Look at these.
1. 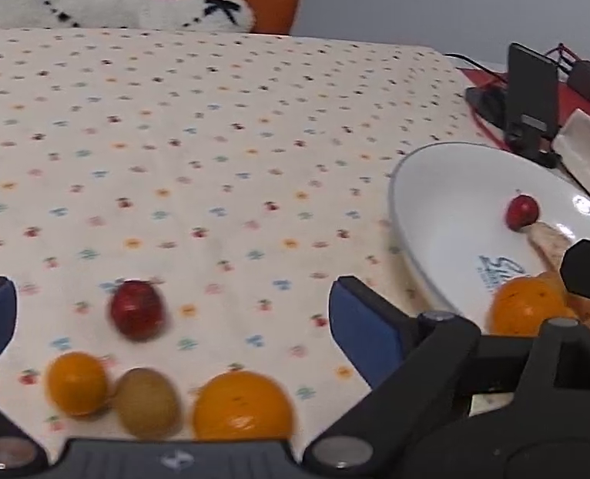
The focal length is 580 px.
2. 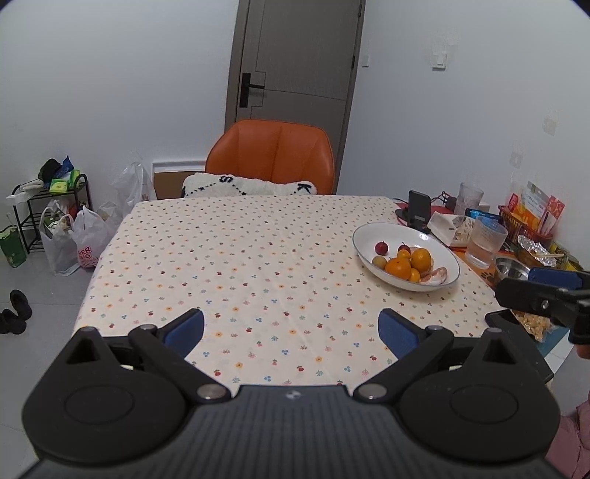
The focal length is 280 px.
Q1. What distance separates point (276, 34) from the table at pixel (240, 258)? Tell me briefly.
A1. Straight-line distance, point (276, 34) to the table at pixel (240, 258): 168.0 centimetres.

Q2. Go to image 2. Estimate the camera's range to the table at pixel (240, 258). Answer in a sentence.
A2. The camera's distance to the table at pixel (240, 258) comes out to 44.0 centimetres.

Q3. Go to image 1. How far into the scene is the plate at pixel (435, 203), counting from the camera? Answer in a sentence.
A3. The camera's distance to the plate at pixel (435, 203) comes out to 36.0 centimetres.

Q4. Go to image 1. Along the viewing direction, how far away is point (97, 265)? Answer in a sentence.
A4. Point (97, 265) has a depth from the camera of 26.6 centimetres.

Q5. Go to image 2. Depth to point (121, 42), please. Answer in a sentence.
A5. The camera sees point (121, 42) at a depth of 109.0 centimetres.

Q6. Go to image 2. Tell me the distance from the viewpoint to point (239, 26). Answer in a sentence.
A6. The photo places point (239, 26) at a depth of 128.9 centimetres.

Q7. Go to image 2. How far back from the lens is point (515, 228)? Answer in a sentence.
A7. Point (515, 228) lies at roughly 66.5 centimetres from the camera.

